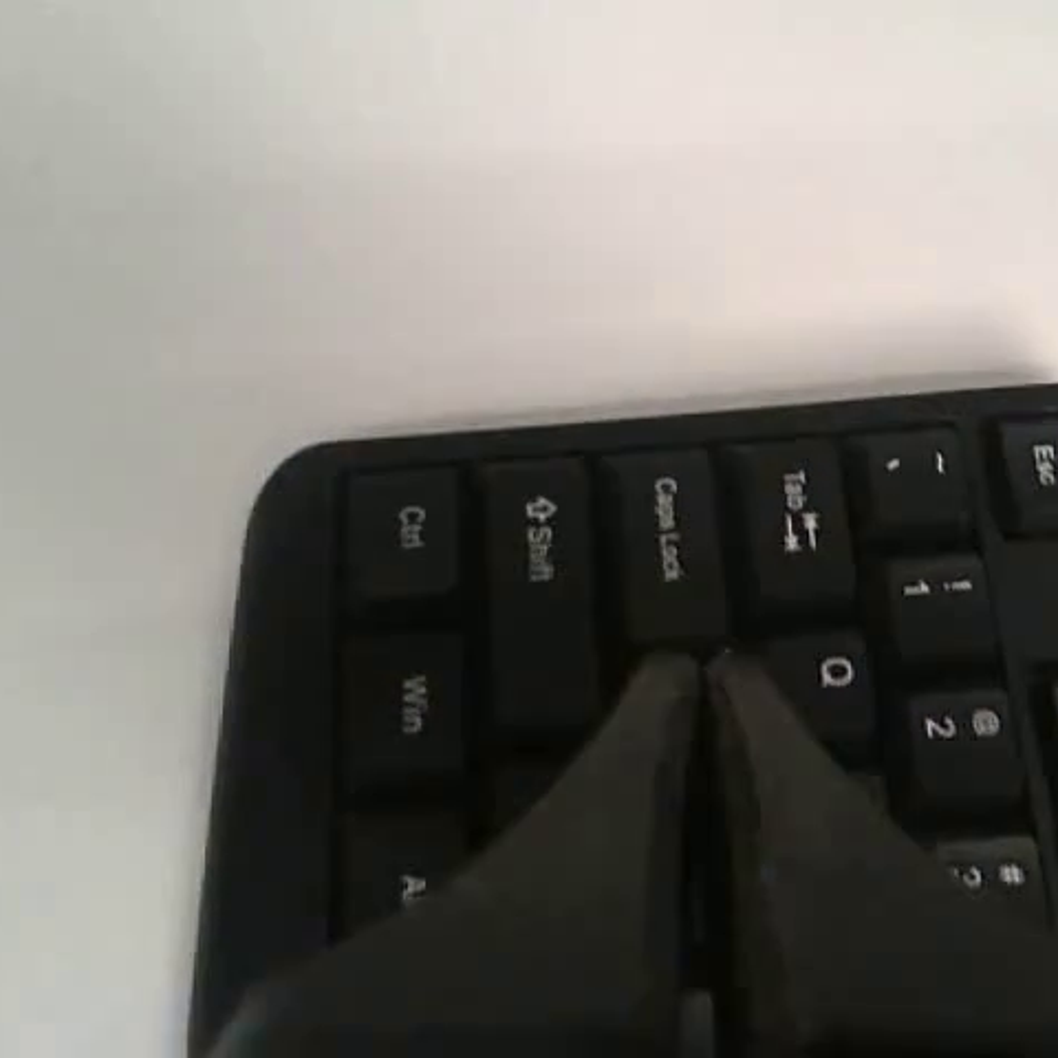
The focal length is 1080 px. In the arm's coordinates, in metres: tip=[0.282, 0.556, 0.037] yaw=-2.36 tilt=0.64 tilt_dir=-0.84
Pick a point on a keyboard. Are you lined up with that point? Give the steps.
Keyboard: at (946, 567)
Going straight down, the gripper lands at: (680, 790)
Offset right in the picture ≈ 0.037 m
Offset up in the picture ≈ 0.031 m
Picture right, in the arm's axes = (cos(yaw), sin(yaw)) = (cos(-2.36), sin(-2.36)) = (-0.710, -0.704)
Picture up, in the arm's axes = (-sin(yaw), cos(yaw)) = (0.704, -0.710)
Move = offset right × picture right + offset up × picture up = 0.037 × (-0.710, -0.704) + 0.031 × (0.704, -0.710) = (-0.004, -0.048) m
Goal = tip + move = (0.282, 0.556) + (-0.004, -0.048) = (0.278, 0.508) m
Distance to move = √((-0.004)² + (-0.048)²) = 0.048 m
Lined up (within 0.02 m)? 0.048 ≥ 0.02, so no
